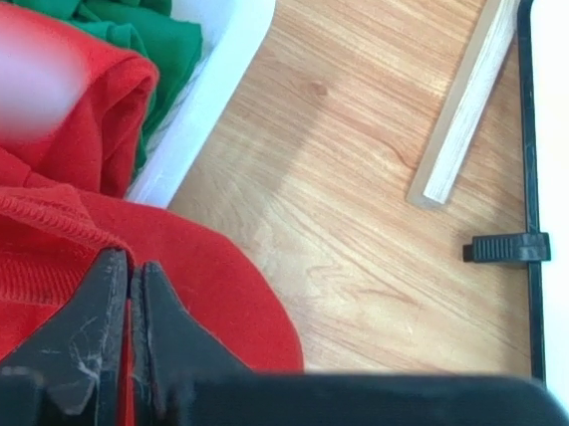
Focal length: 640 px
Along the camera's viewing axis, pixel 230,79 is 232 mm out.
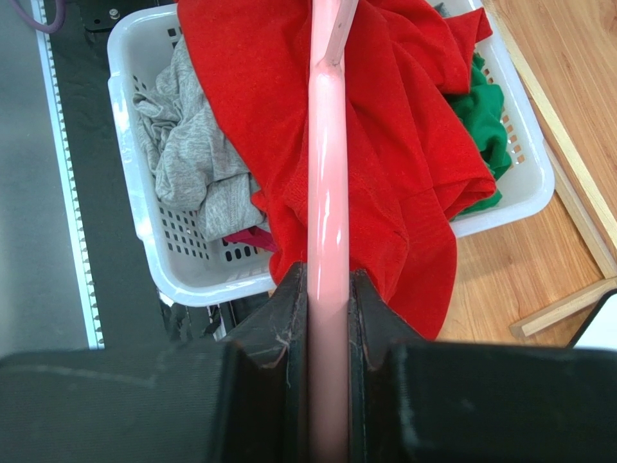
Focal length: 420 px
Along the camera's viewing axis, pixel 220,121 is 329 mm out.
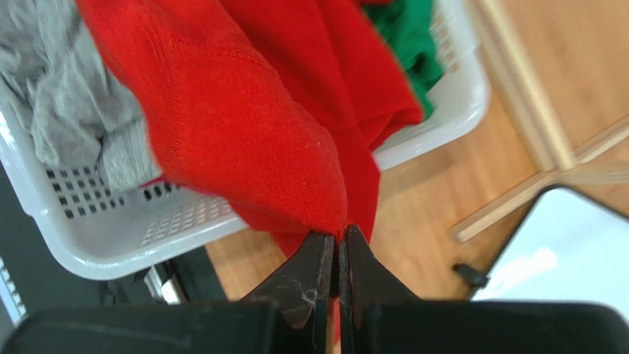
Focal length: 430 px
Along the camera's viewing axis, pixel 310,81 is 288 mm out.
